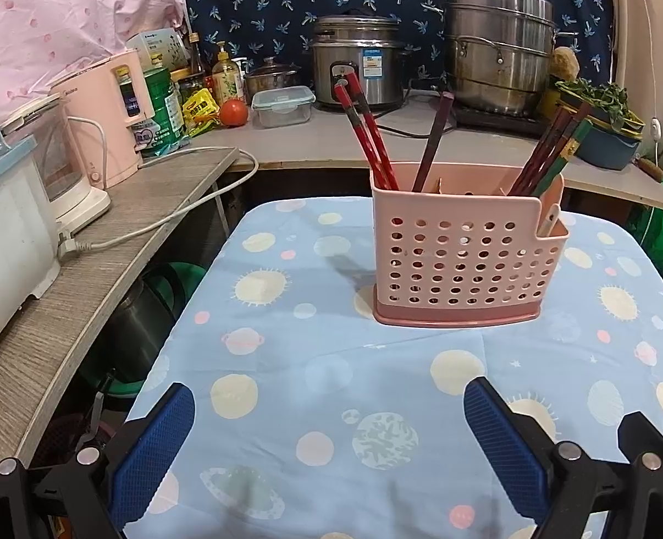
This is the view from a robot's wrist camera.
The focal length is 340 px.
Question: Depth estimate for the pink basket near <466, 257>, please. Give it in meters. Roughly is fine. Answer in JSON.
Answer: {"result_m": 0.27}

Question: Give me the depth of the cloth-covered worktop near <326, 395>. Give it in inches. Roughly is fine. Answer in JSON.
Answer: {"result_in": 11}

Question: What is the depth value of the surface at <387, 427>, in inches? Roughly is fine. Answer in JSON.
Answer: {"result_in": 10}

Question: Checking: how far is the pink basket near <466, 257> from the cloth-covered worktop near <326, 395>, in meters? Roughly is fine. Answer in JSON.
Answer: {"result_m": 0.17}

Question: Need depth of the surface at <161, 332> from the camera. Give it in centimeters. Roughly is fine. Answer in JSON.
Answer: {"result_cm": 55}

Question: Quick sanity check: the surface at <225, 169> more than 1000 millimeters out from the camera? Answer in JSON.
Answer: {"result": false}

